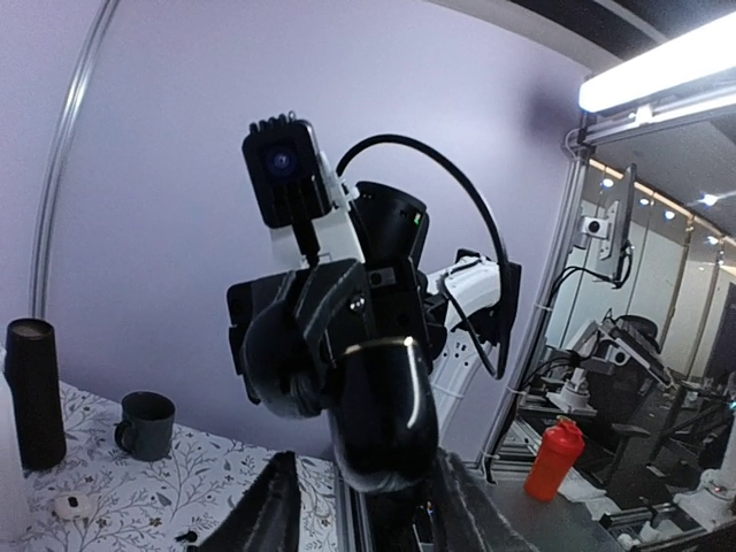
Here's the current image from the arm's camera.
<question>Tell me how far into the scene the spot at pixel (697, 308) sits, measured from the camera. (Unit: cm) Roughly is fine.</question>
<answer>320 cm</answer>
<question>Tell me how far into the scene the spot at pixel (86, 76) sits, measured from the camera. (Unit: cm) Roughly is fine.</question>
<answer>60 cm</answer>
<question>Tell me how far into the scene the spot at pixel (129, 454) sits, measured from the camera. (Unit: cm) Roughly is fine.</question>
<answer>51 cm</answer>
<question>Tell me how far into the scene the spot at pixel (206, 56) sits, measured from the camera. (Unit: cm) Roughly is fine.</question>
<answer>63 cm</answer>
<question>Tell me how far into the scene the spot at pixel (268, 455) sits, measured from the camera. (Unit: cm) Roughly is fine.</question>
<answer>65 cm</answer>
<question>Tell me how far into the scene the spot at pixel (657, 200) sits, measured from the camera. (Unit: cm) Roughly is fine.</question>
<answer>304 cm</answer>
